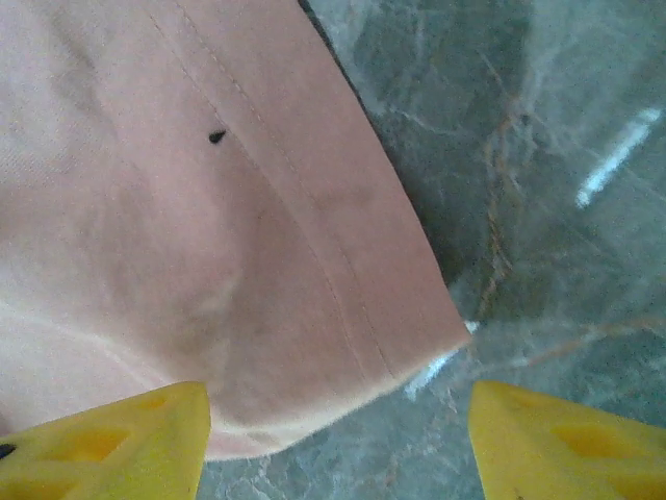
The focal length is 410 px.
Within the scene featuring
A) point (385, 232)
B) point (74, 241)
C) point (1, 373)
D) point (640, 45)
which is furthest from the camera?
point (1, 373)

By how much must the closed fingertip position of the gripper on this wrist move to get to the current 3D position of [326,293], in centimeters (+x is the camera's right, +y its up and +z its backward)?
(-0.3, 2.3, -1.1)

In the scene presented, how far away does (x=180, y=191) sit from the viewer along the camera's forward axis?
0.102 meters

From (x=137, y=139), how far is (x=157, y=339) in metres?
0.059

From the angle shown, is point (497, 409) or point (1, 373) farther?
point (1, 373)

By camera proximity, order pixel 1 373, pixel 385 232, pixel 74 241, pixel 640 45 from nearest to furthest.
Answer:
pixel 640 45 → pixel 385 232 → pixel 74 241 → pixel 1 373

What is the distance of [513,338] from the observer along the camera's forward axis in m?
0.103

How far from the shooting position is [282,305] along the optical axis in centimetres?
11.1

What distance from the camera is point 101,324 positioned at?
123 mm

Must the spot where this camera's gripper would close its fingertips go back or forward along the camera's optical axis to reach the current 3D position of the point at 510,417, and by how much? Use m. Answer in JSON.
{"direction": "back", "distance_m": 0.020}

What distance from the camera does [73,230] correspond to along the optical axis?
11.5 centimetres

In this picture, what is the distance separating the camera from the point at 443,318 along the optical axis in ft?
0.320

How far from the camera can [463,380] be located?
11.3 centimetres

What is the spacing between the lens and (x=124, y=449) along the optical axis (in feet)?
0.208

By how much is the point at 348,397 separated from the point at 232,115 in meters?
0.079

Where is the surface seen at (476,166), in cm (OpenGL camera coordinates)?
(2.9, 1.7, -8.6)

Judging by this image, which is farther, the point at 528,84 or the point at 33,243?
the point at 33,243

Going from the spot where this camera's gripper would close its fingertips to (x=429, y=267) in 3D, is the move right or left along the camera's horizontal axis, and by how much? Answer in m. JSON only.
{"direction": "right", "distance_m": 0.021}

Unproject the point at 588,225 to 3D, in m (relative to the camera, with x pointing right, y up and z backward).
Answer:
(0.054, 0.004, -0.086)

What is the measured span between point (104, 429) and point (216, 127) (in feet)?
0.211

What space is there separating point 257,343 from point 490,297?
0.065 m

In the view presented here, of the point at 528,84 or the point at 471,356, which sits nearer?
the point at 528,84

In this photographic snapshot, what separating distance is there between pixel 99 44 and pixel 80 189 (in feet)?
0.126

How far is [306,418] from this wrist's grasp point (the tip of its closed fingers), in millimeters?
31

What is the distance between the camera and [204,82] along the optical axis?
0.293ft

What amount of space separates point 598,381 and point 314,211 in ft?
0.277

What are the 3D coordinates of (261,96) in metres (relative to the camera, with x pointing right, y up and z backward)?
(-0.016, 0.033, -0.088)
